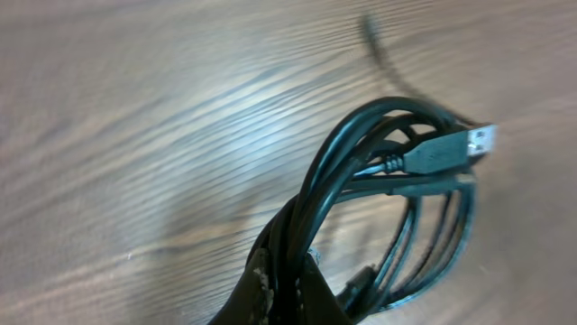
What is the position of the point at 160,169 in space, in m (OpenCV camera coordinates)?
(-0.112, 0.005, 0.252)

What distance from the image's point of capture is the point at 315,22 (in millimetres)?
294

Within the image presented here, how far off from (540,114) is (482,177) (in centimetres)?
11.5

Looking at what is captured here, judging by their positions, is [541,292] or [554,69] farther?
[554,69]

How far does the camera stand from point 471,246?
30.8cm

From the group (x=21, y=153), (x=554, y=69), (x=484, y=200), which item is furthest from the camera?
(x=554, y=69)

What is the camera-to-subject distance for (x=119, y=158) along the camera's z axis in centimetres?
24.6

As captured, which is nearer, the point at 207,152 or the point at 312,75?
the point at 207,152

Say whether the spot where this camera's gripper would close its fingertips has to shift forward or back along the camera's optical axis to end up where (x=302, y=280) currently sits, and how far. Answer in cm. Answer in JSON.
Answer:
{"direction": "back", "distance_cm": 2.2}

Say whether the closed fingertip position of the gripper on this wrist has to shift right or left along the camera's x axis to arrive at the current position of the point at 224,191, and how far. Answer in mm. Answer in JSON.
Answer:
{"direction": "left", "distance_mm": 58}

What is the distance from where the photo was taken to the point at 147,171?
0.250 m

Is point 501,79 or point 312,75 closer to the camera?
point 312,75

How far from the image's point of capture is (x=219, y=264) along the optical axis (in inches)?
10.04

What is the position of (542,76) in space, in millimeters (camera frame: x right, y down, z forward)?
(303, -104, 348)

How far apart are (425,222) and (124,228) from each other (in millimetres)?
284

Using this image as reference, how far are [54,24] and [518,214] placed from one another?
0.494 metres

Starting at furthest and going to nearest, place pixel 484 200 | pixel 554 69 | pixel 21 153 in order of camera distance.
1. pixel 554 69
2. pixel 484 200
3. pixel 21 153

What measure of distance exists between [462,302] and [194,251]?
274mm

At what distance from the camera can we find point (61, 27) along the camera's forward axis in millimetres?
246

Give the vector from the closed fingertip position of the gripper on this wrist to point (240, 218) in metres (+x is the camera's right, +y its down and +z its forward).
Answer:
(-0.043, 0.016, 0.167)

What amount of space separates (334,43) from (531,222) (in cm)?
29.6

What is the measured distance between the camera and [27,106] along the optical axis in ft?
0.774

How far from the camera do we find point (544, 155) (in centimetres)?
33.8

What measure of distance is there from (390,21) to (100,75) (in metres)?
0.288

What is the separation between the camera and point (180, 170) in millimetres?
255

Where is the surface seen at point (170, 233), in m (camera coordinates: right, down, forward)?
(-0.101, 0.060, 0.249)

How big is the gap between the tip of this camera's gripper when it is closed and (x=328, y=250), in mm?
191
